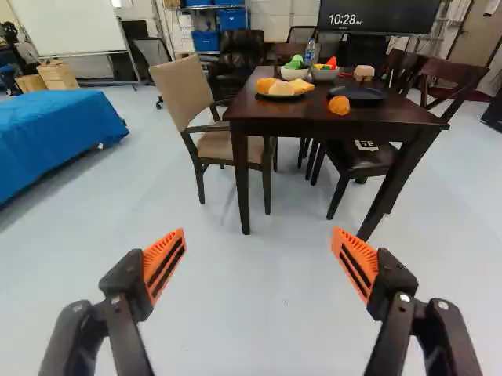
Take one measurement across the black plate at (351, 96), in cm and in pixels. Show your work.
Physical size ≈ 25.3 cm
Edges: (328, 95), (386, 98)
Size in the image = √((386 - 328)² + (98 - 95)²) = 58 px
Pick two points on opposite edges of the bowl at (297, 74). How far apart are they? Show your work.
Physical size ≈ 14.7 cm
Edges: (281, 73), (308, 75)
Size in the image = √((308 - 281)² + (75 - 73)²) = 27 px
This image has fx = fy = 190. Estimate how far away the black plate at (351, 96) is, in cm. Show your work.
Distance = focal length · physical size / size in the image = 190 · 25.3 / 58 = 82.9 cm
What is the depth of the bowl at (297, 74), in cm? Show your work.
Distance = focal length · physical size / size in the image = 190 · 14.7 / 27 = 103.4 cm
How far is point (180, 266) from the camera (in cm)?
100.8
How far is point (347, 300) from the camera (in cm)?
87.8
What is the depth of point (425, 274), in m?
0.958
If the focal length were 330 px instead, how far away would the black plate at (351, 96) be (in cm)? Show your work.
Distance = focal length · physical size / size in the image = 330 · 25.3 / 58 = 143.9 cm
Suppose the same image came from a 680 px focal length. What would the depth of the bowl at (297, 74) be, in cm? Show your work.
Distance = focal length · physical size / size in the image = 680 · 14.7 / 27 = 370.2 cm
